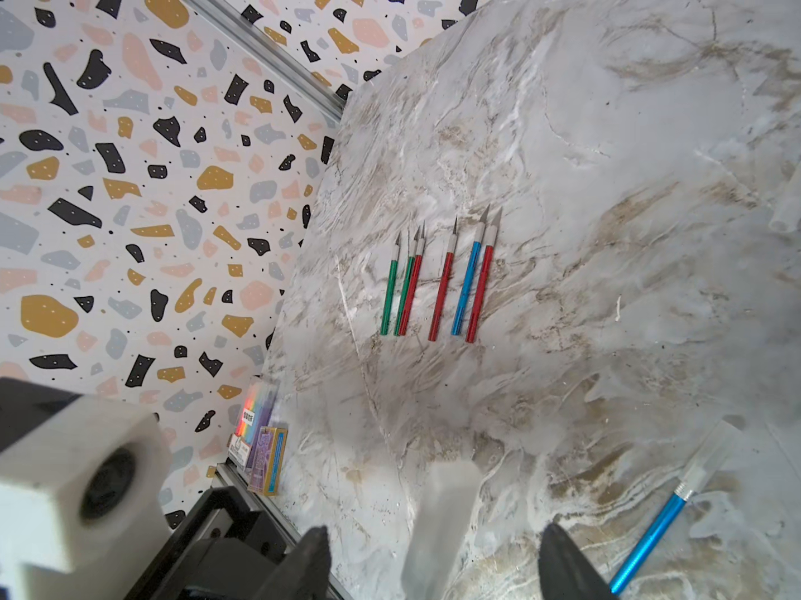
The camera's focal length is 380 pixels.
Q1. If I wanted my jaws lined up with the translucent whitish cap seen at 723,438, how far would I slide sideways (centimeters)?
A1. right: 16 cm

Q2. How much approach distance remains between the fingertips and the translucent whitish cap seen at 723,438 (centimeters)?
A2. 10 cm

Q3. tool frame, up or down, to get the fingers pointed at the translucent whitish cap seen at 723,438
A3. down

